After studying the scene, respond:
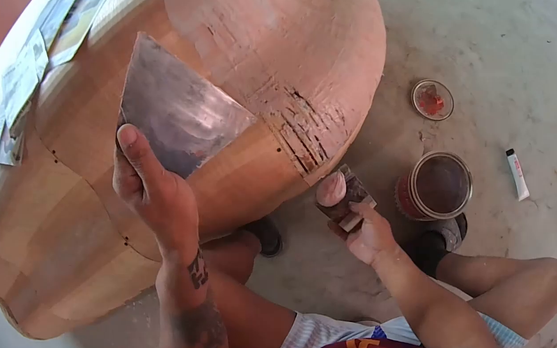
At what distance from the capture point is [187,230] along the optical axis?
0.24 metres

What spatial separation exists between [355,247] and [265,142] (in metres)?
0.25

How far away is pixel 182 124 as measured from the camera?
234mm

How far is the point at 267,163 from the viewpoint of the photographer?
0.46 m

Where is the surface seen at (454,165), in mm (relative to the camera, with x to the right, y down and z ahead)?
(448, -21, 591)

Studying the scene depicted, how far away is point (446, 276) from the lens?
508 mm

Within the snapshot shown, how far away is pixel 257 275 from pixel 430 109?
74.0cm

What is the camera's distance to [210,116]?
0.25 m

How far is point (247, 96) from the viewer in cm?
43.0

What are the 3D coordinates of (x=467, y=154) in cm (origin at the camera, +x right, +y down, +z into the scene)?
(58.8, -5.9, 70.1)

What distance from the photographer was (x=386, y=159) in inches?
30.21

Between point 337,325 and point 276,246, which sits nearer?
point 337,325

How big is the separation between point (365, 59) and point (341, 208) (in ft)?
0.93

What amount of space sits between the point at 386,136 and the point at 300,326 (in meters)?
0.60

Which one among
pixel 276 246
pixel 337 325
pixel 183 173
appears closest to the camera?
pixel 183 173

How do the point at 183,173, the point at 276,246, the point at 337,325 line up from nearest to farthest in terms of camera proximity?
the point at 183,173 → the point at 337,325 → the point at 276,246

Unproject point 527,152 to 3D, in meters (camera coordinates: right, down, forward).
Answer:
(0.843, -0.071, 0.639)

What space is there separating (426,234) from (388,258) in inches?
13.98

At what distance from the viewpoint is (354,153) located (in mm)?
792

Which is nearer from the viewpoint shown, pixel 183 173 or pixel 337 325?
pixel 183 173

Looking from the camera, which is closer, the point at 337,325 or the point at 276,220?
the point at 337,325

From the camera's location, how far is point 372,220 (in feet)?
1.49

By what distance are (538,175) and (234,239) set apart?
994 millimetres
